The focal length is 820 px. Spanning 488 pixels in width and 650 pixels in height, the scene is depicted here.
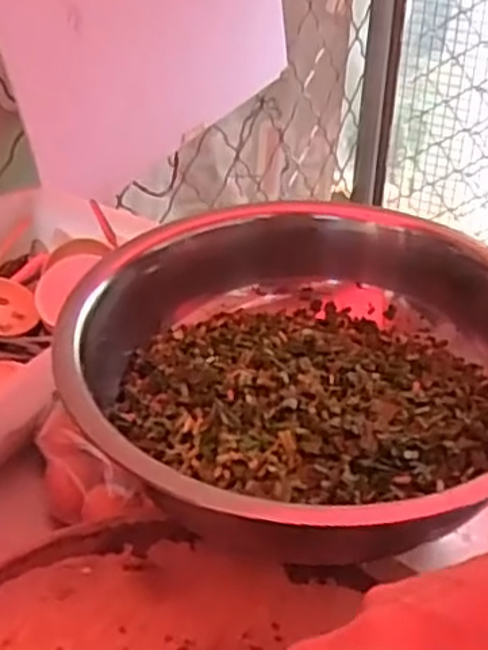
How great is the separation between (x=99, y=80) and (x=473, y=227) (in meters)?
0.986

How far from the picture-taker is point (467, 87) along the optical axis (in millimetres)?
1745

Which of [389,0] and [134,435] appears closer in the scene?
[134,435]

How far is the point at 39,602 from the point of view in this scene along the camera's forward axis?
0.611m

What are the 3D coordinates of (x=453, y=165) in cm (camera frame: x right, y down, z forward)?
(49.3, -37.4, 185.9)

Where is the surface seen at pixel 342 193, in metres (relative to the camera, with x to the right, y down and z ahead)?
(0.246, -0.325, 2.000)

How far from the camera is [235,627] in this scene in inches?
23.39

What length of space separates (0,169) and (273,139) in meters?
0.645

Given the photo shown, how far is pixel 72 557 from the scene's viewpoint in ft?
2.111

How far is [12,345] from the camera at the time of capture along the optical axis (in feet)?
2.953

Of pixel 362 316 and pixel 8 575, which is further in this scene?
pixel 362 316

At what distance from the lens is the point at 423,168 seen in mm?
1903

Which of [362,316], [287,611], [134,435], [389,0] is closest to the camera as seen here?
[287,611]

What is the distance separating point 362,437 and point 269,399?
8.0 centimetres

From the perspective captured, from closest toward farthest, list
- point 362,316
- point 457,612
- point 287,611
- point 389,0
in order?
1. point 457,612
2. point 287,611
3. point 362,316
4. point 389,0

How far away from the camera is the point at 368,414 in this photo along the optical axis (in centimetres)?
65.0

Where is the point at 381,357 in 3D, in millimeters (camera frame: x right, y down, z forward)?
(124, 28, 729)

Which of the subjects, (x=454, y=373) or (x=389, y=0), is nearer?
(x=454, y=373)

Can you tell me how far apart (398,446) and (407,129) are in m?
1.387

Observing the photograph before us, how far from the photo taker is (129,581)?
2.051ft

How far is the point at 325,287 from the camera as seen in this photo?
0.833 metres

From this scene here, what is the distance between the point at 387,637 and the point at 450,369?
392 mm

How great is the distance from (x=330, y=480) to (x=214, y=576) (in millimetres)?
111
